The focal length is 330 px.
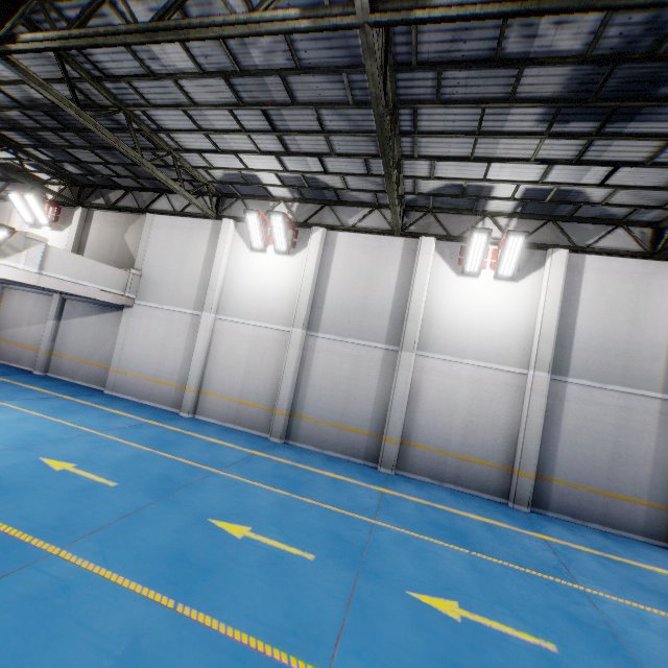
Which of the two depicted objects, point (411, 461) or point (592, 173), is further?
point (411, 461)

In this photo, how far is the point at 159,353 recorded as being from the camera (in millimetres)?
13820

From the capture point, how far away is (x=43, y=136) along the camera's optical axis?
12.1m

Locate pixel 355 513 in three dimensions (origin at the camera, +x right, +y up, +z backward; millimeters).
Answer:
(487, -4078, -7609)

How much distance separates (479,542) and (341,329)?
23.9 feet

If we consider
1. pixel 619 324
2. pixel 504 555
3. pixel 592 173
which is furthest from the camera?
pixel 619 324

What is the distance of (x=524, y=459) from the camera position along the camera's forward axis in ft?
32.7

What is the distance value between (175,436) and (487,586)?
8.97 metres

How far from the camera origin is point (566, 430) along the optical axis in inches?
393

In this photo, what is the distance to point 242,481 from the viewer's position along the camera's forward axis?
8.10 m

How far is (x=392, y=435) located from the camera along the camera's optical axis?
10961mm

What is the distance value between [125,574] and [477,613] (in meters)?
5.11

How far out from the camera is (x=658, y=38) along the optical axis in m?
5.17

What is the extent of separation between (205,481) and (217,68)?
933cm

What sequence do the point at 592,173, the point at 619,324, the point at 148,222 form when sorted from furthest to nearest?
the point at 148,222 > the point at 619,324 > the point at 592,173

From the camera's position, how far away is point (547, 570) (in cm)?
673

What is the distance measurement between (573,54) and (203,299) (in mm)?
12731

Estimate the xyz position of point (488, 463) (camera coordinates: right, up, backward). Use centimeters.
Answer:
(482, -404, -1039)

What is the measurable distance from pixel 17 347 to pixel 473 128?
68.8ft

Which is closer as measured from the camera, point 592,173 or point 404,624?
point 404,624

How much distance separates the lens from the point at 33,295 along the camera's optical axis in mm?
16188

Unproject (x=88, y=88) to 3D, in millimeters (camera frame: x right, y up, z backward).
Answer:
(-6589, 6589, -8953)

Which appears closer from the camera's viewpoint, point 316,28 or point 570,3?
point 570,3
